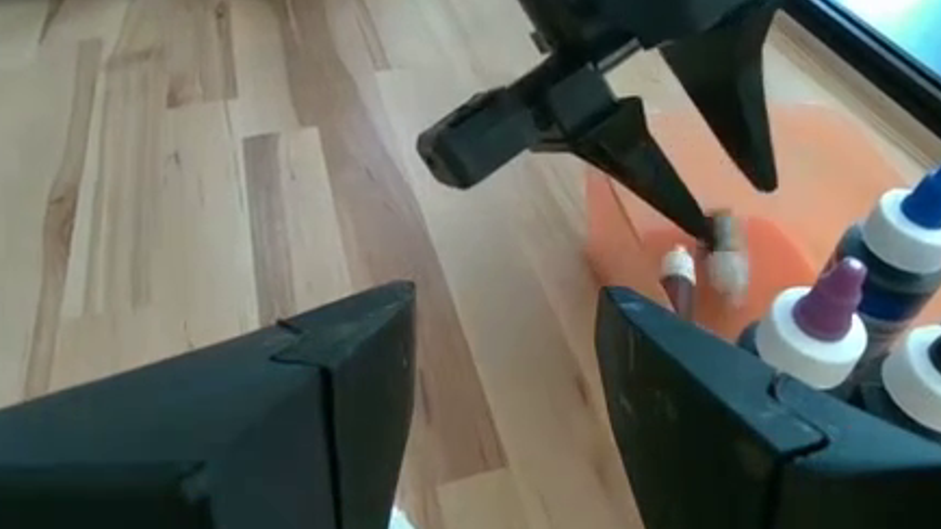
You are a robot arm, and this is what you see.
For the dark food coloring bottle at pixel (939, 393), what's the left/right correction for the gripper?
It comes to 122 mm right.
Give me the depth of the dark food coloring bottle at pixel (939, 393).
Depth: 189 mm.
Should the TCP slide left or right to align with the blue-tipped cap?
right
Along the approach vector, what's the offset from the TCP to the blue-tipped cap?
I'd say 116 mm.
